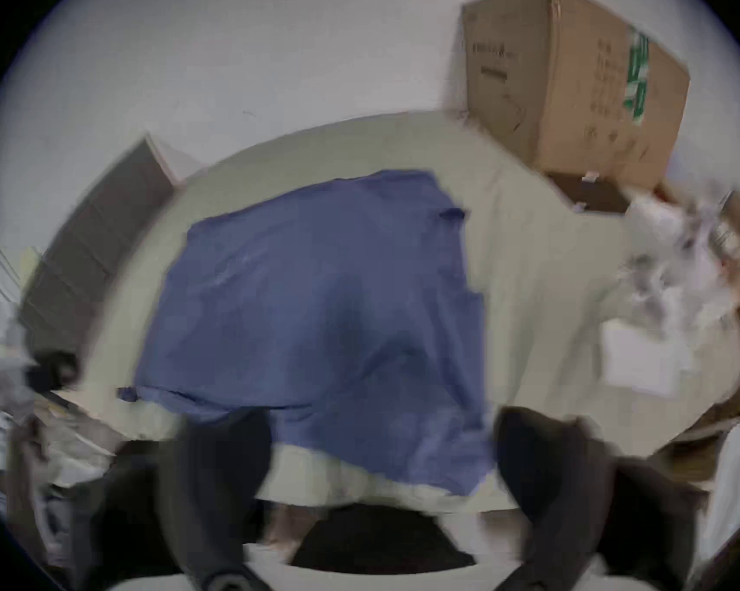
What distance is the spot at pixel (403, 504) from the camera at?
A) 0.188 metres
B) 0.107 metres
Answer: A
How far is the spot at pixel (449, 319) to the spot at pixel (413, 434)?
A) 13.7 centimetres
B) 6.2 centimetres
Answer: A
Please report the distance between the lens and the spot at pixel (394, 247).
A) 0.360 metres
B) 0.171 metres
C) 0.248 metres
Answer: A
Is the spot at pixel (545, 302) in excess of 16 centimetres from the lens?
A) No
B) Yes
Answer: B
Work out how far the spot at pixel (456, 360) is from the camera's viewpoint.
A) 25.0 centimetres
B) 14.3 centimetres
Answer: A
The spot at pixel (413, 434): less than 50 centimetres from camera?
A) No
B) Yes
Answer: B
